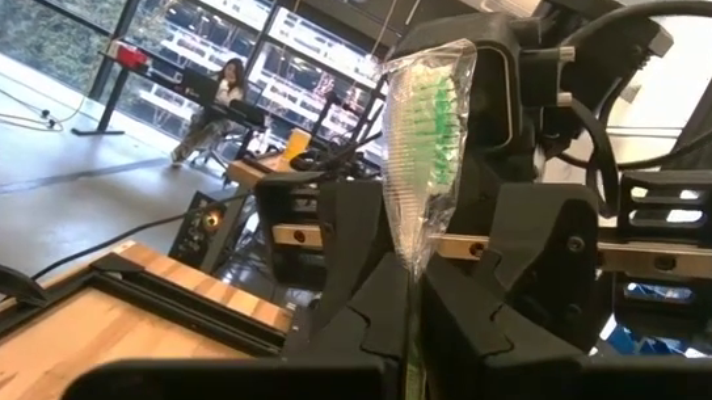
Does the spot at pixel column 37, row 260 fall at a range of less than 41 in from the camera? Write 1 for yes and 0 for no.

0

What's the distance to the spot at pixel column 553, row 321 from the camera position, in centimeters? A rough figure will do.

Looks like 14 cm.

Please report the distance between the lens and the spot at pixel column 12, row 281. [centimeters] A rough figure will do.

Approximately 52 cm.

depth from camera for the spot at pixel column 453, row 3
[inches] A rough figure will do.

About 166 in.

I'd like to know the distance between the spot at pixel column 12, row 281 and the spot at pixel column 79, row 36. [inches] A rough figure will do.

It comes to 188 in.

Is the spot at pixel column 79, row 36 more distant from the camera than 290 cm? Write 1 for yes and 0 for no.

1

